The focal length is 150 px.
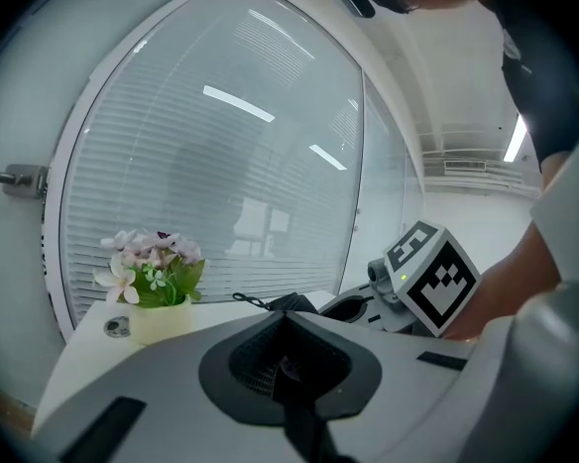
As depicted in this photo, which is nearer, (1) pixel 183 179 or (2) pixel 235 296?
(1) pixel 183 179

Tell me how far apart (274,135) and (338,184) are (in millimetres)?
378

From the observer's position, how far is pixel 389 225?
3.843 feet

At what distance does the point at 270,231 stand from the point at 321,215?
25.7 cm

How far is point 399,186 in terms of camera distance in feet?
4.272

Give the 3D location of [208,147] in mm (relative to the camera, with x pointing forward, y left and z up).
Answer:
(344, 215, 230)

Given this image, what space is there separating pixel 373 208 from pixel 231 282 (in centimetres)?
94.7

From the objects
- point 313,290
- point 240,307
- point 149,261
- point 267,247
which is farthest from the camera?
point 313,290

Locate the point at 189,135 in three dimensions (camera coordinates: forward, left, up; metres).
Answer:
(0.309, 0.256, 0.255)

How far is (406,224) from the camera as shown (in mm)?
1609

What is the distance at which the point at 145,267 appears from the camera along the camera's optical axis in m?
0.161

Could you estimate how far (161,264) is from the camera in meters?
0.203

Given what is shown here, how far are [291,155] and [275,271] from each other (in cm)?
42.4

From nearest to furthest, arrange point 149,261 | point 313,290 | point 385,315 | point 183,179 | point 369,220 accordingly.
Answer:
1. point 385,315
2. point 149,261
3. point 183,179
4. point 313,290
5. point 369,220

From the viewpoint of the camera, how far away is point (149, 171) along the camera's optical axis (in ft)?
0.867

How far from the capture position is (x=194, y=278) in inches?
9.69

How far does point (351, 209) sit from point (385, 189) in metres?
0.560

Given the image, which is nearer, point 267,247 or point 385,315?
point 385,315

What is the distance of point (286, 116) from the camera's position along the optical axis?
475 millimetres

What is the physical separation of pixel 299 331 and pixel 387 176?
1.375 m

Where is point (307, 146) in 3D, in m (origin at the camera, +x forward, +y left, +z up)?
(0.551, -0.074, 0.339)

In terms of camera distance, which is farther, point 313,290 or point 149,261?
point 313,290

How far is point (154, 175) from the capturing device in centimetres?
27.4
